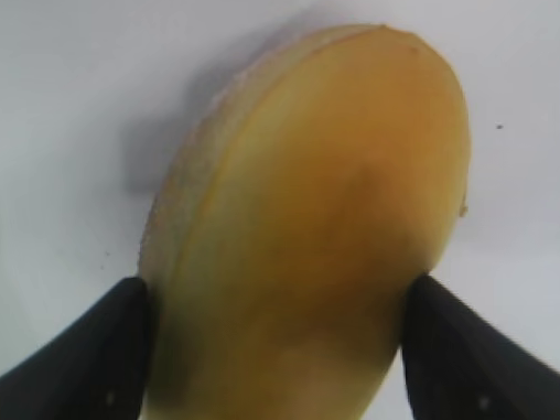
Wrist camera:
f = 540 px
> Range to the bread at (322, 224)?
Looks like 100 mm.
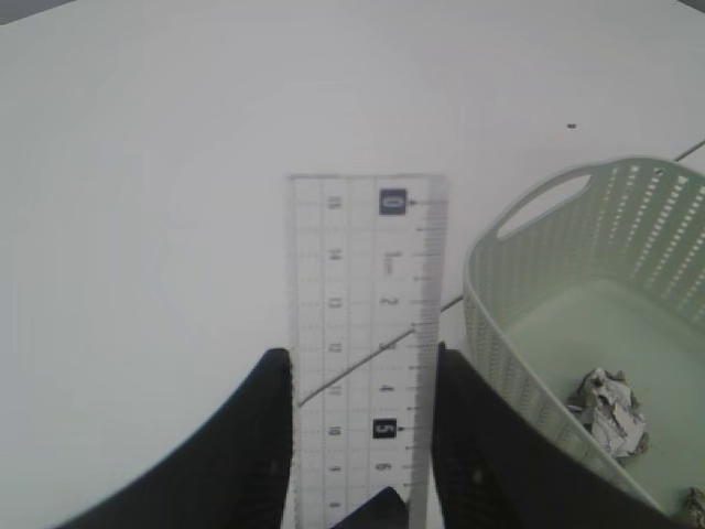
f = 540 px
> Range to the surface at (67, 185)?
Looks like 441 mm.
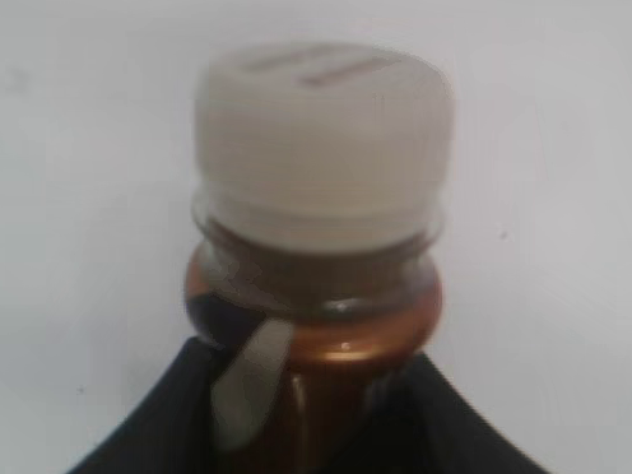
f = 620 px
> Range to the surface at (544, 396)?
Looks like 185 mm.
